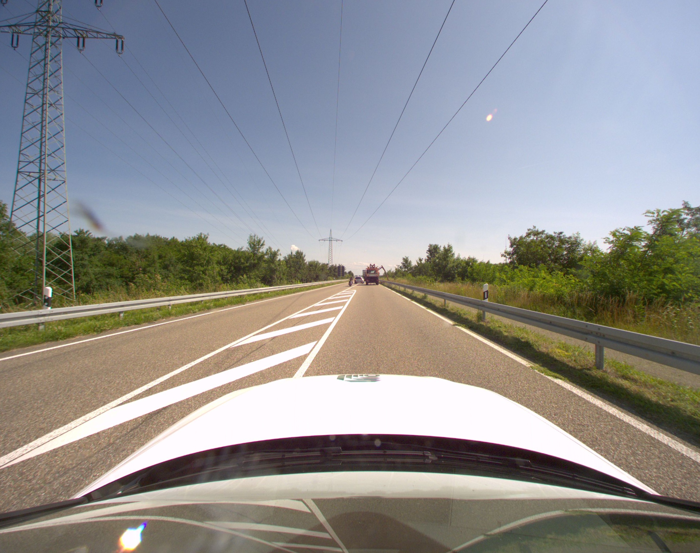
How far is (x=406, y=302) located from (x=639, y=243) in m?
10.0

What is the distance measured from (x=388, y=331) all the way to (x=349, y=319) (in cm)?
231

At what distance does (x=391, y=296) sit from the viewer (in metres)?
19.5

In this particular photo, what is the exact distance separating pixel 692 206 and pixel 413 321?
17879 mm

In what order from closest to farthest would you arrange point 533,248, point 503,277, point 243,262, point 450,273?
1. point 503,277
2. point 533,248
3. point 243,262
4. point 450,273

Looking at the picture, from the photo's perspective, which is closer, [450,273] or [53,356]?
[53,356]

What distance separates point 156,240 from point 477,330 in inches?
3832

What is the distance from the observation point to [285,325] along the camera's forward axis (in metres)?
8.40

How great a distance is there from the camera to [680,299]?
7.79 m

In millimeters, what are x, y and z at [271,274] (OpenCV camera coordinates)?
(-11300, -100, 35541)

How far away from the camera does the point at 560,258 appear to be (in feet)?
74.8

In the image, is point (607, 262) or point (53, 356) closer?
point (53, 356)

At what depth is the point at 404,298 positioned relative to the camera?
17324 millimetres

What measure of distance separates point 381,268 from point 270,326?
4438cm

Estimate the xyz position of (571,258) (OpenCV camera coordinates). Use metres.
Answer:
(17.99, -1.33, 21.75)

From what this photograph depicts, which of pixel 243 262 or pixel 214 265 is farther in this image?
pixel 243 262

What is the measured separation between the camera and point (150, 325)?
851 cm

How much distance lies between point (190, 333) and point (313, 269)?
202 ft

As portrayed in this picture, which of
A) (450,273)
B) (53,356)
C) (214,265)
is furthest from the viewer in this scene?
(450,273)

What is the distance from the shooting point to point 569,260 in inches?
853

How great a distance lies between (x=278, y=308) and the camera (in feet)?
42.0

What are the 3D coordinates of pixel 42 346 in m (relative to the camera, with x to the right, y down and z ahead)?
(-7.07, 1.60, 5.92)

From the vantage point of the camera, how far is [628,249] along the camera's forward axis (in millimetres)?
10103
